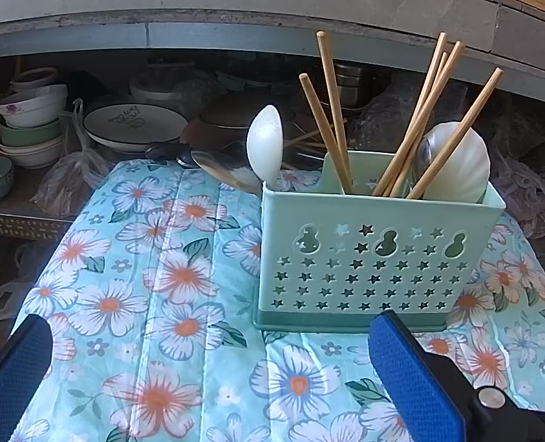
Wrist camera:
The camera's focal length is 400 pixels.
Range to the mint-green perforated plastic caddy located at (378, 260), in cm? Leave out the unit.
28.9
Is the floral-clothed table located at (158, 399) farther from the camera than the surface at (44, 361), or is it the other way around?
floral-clothed table located at (158, 399)
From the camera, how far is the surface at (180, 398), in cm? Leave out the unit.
26.4
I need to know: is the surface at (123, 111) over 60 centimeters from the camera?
Yes.
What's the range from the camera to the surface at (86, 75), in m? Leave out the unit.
0.911
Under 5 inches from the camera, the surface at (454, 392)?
Yes.
